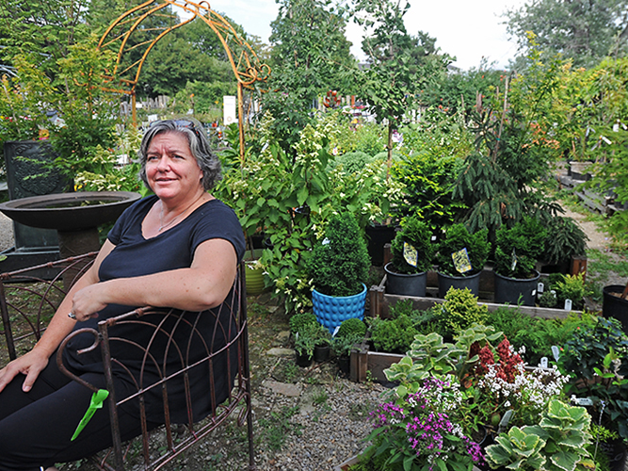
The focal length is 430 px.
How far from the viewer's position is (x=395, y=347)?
104 inches

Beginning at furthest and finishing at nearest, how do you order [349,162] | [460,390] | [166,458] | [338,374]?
[349,162] > [338,374] > [460,390] > [166,458]

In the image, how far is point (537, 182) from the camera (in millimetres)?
3745

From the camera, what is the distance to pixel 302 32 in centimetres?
427

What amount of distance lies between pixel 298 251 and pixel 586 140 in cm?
824

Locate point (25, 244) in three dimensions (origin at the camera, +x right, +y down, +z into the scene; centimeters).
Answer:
(-305, 10, 458)

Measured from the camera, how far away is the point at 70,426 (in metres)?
1.26

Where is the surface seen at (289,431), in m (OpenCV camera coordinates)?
(-0.13, 1.02, 2.24)

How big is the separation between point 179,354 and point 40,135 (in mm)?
4475

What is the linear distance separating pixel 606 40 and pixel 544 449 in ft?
83.1

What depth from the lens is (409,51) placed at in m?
4.26

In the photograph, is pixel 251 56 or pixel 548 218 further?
pixel 251 56

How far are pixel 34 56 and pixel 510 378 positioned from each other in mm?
5307

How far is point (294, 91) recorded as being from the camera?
13.0ft

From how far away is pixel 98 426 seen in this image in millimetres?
1305

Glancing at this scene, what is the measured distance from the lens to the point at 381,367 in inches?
102

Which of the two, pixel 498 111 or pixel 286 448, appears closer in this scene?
pixel 286 448

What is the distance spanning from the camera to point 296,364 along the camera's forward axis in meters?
2.88

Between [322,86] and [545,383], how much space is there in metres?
3.13

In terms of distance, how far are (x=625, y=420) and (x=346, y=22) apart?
4232 mm

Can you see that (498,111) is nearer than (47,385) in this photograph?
No

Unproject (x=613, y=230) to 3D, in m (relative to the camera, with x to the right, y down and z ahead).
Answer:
(2.24, -0.04, 3.19)

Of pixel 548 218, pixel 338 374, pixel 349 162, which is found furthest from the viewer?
pixel 349 162
